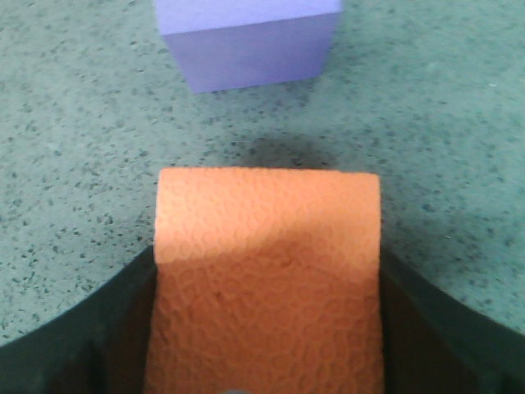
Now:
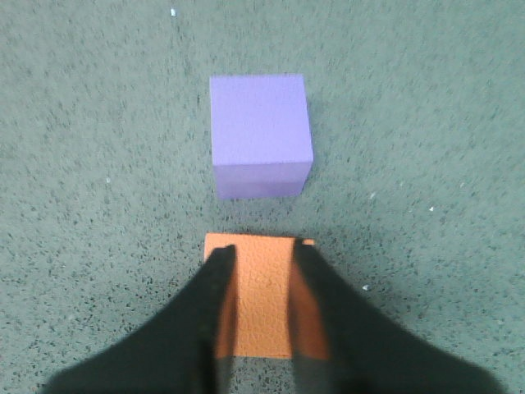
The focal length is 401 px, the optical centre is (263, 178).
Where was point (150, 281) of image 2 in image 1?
[109, 220]
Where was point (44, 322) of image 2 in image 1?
out of view
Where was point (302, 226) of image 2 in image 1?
[325, 124]
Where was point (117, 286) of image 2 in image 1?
[63, 231]
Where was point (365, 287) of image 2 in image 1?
[425, 206]
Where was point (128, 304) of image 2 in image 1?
[82, 255]
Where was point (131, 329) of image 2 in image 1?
[91, 288]
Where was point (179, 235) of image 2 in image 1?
[142, 152]
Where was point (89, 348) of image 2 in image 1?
[37, 317]
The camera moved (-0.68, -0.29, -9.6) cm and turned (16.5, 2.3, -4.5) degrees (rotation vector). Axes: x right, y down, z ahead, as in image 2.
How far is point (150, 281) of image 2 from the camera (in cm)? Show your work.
Same point in image 1: (109, 220)
Lens distortion: small
Without the rotation = (109, 220) rotated by (-16.5, -2.3, 4.5) degrees = (70, 331)
Parallax in x = 70 - 150 = -80 px
Pixels from centre = 70 - 263 = -193 px
Depth = (focal length · move right - pixels from centre · move ahead) / parallax = (401 · (-0.68) - (-193) · (-9.6)) / (-80) = (-272.68 - 1852.8) / (-80) = -2125.48 / (-80) = 26.6 cm
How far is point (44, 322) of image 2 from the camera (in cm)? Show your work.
Same point in image 1: out of view, so can't triangulate
Depth ≈ 25.2 cm
